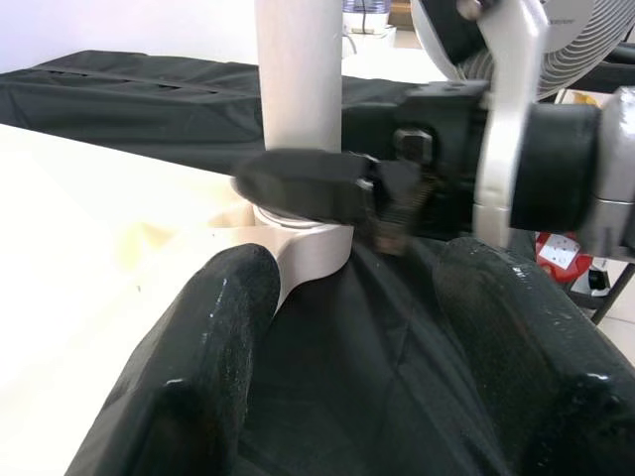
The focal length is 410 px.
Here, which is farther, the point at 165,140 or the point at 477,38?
the point at 165,140

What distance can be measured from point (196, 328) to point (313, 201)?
7.7cm

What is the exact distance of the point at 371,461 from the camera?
0.148 meters

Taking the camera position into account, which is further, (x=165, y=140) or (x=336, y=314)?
(x=165, y=140)

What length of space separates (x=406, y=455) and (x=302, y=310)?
7.8 centimetres

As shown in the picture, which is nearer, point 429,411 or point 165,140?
point 429,411

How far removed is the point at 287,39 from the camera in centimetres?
13.7

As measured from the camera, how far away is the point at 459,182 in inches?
5.05

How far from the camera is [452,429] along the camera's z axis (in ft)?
0.523

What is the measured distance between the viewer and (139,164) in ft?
0.772

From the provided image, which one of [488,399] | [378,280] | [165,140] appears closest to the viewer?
[488,399]

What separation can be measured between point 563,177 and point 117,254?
0.660 feet

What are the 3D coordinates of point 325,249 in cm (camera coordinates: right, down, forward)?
(0.3, 0.6, 19.4)

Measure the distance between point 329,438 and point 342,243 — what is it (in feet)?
0.287

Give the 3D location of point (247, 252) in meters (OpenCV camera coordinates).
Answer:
(-0.016, 0.004, 0.092)

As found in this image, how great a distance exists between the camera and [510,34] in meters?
0.112

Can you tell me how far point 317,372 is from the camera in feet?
0.573

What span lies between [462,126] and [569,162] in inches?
1.29

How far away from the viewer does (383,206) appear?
0.432ft

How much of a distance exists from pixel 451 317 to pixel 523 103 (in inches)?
2.68

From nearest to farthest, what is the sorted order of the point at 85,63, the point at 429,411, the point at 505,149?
1. the point at 505,149
2. the point at 429,411
3. the point at 85,63

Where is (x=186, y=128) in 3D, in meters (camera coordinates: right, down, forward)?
(-0.120, -0.097, 0.364)

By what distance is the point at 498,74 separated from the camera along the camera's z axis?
0.385ft
